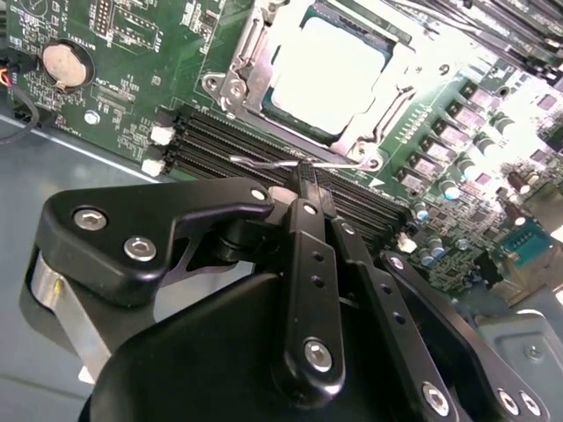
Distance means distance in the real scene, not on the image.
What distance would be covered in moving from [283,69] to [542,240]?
17.6cm

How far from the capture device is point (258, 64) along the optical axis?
0.16 meters

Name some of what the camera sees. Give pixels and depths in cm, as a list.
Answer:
- cpu (330, 71): 15.6 cm
- round coin battery (64, 66): 16.4 cm

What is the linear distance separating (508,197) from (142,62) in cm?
20.9

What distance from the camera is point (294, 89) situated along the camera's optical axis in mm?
162

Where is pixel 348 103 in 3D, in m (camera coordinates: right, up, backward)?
(0.032, 0.050, -0.165)

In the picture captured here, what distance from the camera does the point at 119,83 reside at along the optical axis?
0.17 meters

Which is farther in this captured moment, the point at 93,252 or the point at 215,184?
the point at 215,184

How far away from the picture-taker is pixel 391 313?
83mm

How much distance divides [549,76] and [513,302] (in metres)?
0.13

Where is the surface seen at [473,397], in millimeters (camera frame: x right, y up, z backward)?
(45, -44, -80)

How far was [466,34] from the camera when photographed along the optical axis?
0.15 m

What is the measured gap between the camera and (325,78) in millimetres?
158

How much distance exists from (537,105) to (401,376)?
0.535 ft

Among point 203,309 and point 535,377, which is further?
point 535,377

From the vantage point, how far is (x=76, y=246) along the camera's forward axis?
6.7 cm

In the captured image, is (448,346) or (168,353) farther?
(448,346)

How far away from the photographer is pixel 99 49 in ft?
0.54
